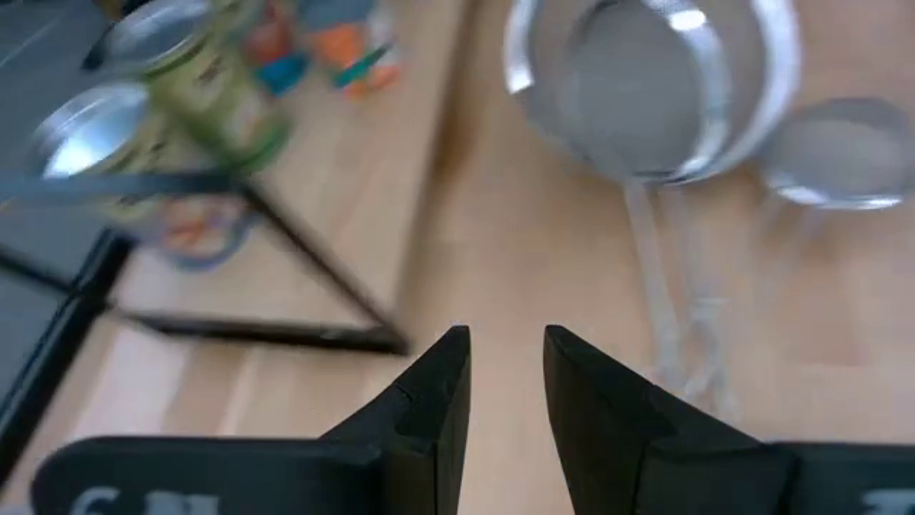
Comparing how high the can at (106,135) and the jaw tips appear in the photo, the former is higher.
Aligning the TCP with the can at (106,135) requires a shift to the left.
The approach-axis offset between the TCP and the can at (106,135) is 6 in.
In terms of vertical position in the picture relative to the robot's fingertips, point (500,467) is further down.
